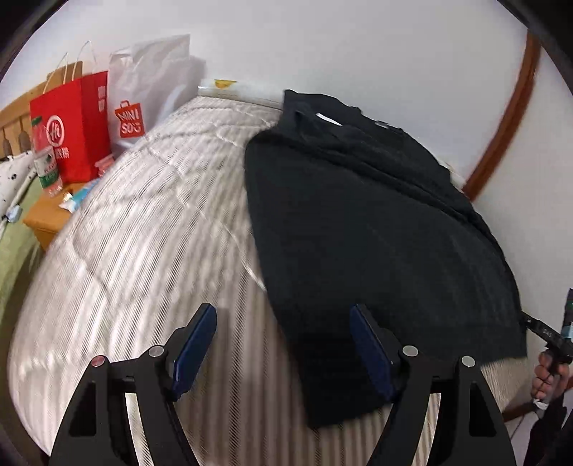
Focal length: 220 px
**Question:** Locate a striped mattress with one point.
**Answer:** column 150, row 229

